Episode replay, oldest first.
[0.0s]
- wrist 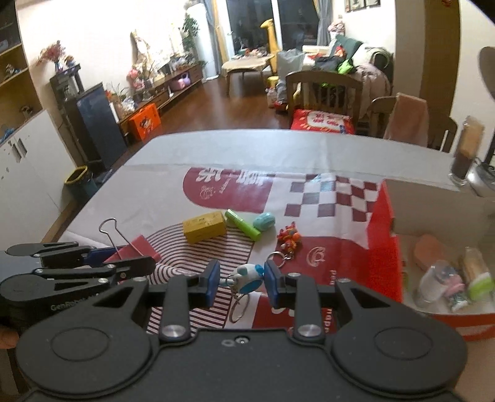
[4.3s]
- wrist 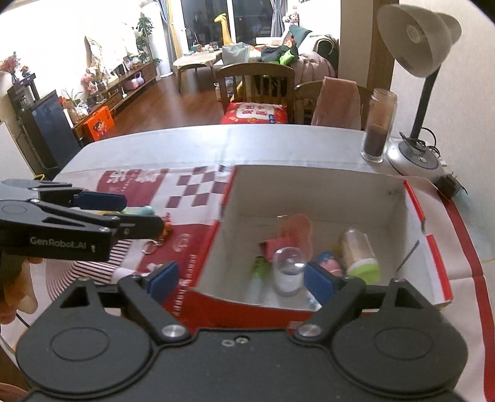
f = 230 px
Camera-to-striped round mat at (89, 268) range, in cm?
34.5 centimeters
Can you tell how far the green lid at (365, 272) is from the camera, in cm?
24.4 centimeters
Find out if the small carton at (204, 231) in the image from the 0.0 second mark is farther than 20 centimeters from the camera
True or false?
true
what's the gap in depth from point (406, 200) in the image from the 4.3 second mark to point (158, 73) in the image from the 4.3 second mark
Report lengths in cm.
353.3 centimeters
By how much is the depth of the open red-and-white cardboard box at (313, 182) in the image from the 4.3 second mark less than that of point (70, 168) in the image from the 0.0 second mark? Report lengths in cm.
132.9 centimeters
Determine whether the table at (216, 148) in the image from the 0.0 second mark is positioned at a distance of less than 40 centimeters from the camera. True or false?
false
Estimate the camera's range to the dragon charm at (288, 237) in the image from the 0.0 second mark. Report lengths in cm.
36.2 centimeters
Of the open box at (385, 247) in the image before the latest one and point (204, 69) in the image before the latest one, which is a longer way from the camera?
point (204, 69) in the image before the latest one
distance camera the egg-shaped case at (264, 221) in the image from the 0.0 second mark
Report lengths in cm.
38.1 centimeters
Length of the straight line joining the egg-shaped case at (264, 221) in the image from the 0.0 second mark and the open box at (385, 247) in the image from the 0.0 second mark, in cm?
20.0 centimeters
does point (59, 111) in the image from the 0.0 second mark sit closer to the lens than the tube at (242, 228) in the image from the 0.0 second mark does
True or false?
false
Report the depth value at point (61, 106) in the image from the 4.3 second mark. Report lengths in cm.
181.1 centimeters
